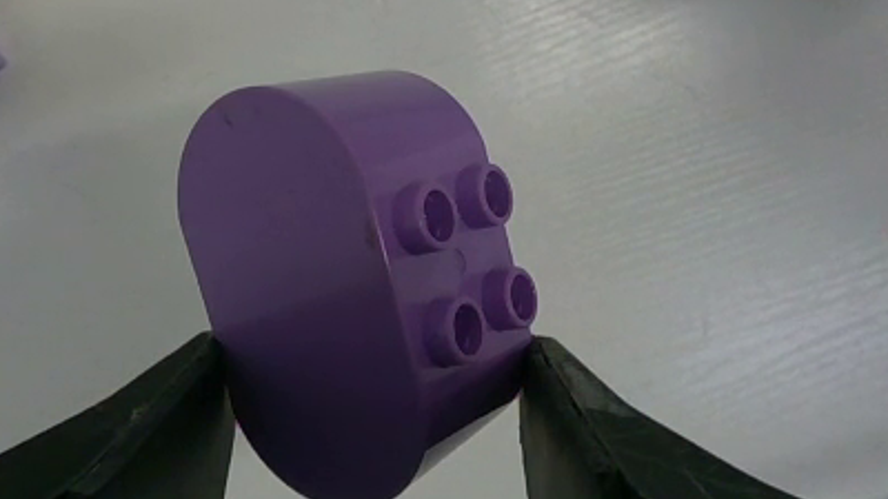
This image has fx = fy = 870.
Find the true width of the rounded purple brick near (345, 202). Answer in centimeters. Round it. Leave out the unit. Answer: 5
